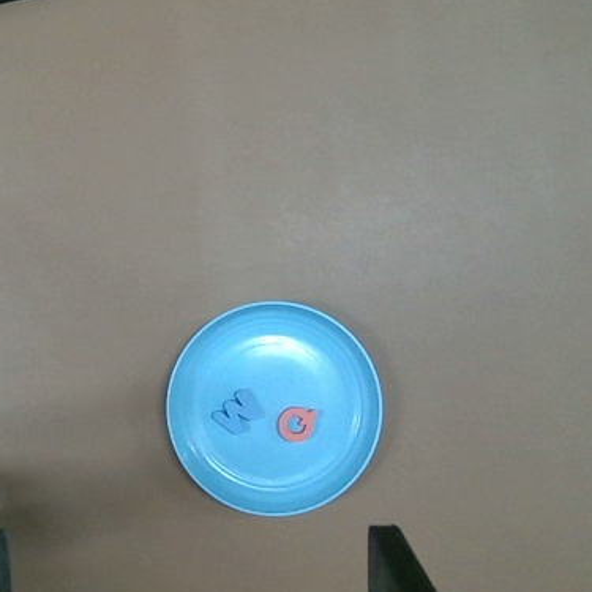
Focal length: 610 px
Q1. How far is the blue plate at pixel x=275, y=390 in front of your fingers, counting only the direction they point in cm? Tell me briefly.
A1. About 41.1 cm.

Q2. Tell me the sideways offset of the blue plate relative to the end effector. Report lengths in cm. Tell me briefly.
A2. From here, 5.7 cm to the right.

